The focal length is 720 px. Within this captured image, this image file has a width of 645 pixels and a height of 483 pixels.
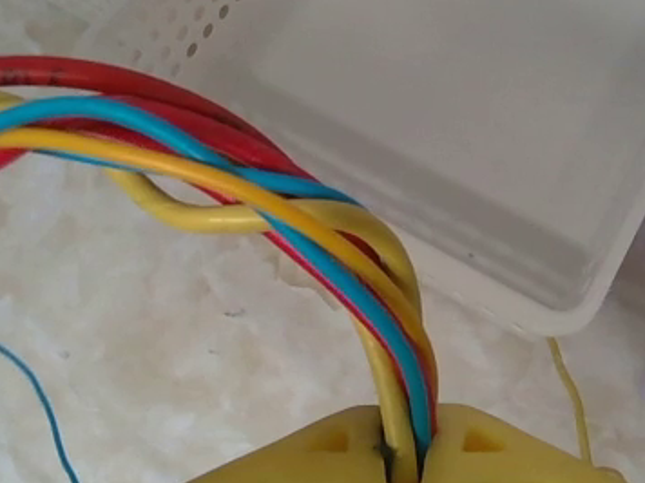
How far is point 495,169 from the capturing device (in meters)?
0.37

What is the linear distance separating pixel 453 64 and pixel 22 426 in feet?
0.94

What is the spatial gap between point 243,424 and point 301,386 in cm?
3.1

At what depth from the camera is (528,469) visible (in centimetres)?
7.4

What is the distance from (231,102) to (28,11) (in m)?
0.15

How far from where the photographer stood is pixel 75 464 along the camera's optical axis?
35.1 centimetres

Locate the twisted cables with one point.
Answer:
[276, 196]

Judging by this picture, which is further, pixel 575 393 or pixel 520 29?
pixel 520 29

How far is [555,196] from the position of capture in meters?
0.36

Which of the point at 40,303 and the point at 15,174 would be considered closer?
the point at 40,303

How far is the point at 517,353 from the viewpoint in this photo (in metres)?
0.34

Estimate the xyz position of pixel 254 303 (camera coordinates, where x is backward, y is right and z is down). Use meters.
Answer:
(-0.364, -0.033, 0.030)

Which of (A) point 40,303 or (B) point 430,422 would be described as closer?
(B) point 430,422

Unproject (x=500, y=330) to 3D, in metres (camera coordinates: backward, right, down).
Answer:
(-0.343, 0.086, 0.043)

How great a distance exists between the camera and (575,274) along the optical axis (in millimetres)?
343

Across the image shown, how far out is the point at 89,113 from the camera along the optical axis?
0.248ft

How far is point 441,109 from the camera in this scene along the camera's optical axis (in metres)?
0.38

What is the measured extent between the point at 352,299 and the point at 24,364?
332 millimetres
